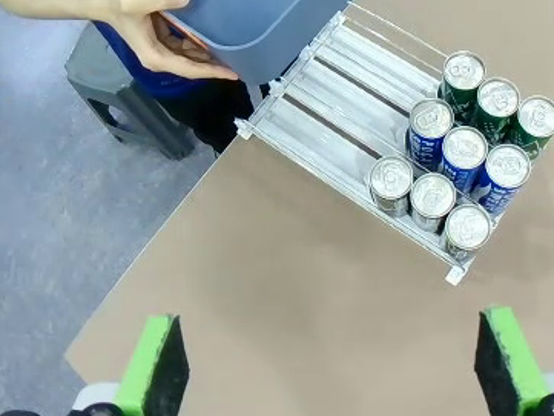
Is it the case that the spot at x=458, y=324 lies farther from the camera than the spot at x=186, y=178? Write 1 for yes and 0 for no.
0
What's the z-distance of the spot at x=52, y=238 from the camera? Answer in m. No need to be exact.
Somewhere near 1.85 metres.
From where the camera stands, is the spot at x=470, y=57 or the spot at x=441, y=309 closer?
Looks like the spot at x=470, y=57.
